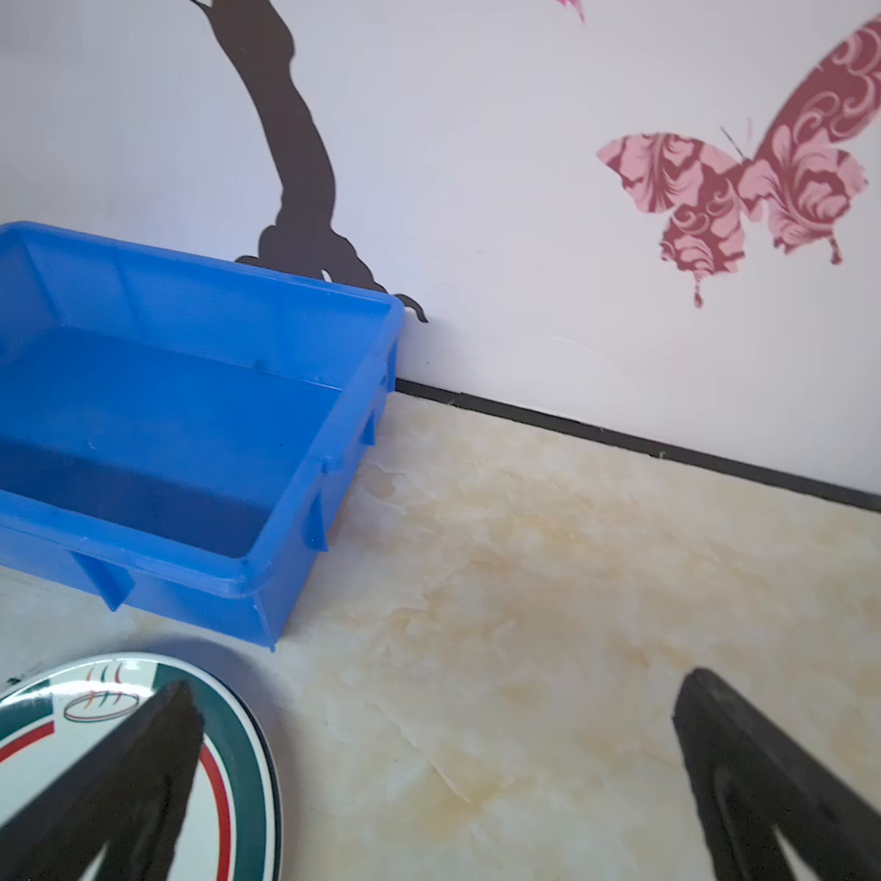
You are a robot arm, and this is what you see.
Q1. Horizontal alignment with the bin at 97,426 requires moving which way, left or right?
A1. My answer: left.

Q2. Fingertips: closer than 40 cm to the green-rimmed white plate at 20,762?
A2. Yes.

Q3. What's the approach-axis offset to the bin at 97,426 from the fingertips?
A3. 29.7 cm from the fingertips.

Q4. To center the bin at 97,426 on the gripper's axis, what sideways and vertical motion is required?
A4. The alignment correction needed for the bin at 97,426 in gripper coordinates is 27.3 cm to the left and 9.8 cm down.

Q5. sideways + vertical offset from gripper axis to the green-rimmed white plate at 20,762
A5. Move the gripper 20.1 cm to the left and 16.0 cm down.

